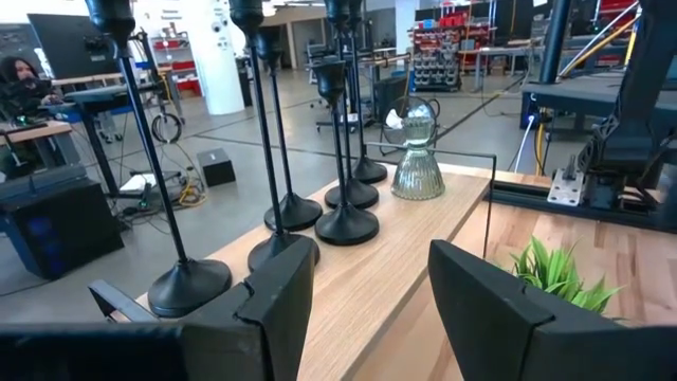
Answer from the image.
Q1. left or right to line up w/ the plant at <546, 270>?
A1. right

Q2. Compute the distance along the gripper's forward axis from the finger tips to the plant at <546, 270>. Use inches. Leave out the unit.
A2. 5.8

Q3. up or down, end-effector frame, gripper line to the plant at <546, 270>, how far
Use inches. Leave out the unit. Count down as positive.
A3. +3.9

